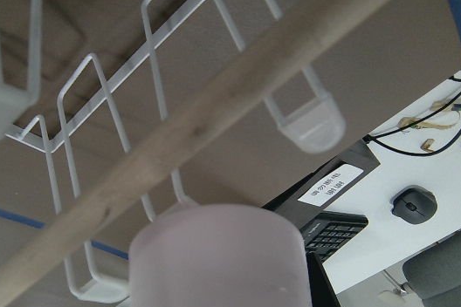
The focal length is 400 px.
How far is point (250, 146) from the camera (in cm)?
38.7
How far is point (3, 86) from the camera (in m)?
0.11
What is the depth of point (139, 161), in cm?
11.7
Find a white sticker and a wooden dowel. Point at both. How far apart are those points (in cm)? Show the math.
White sticker: at (333, 182), depth ~ 53.5 cm
Wooden dowel: at (343, 1), depth ~ 9.1 cm
Difference across the image ~ 16.4 cm
Depth difference = 53.5 - 9.1 = 44.4 cm
Straight-line distance = sqrt(difference across the image**2 + depth difference**2) = sqrt(16.4**2 + 44.4**2) = 47.3 cm
